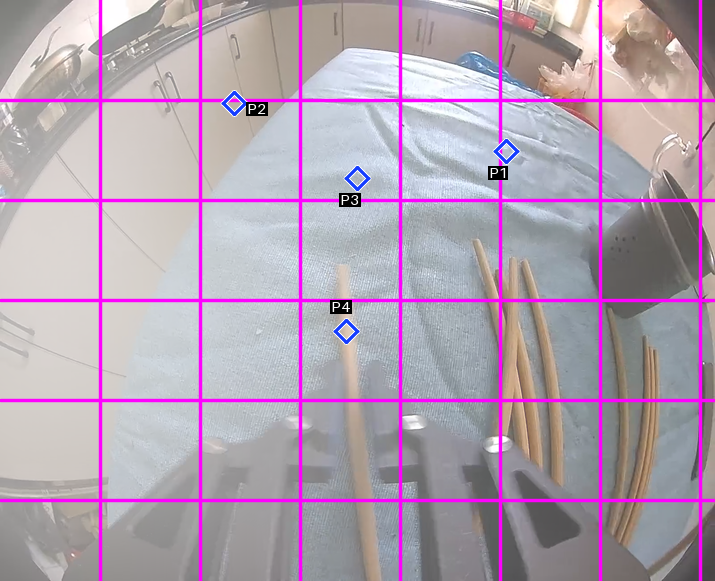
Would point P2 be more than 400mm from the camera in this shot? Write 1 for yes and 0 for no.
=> 1
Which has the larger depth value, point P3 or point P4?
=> My answer is point P3.
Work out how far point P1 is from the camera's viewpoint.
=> It's about 205mm away.
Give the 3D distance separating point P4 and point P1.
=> I'd say 225mm.
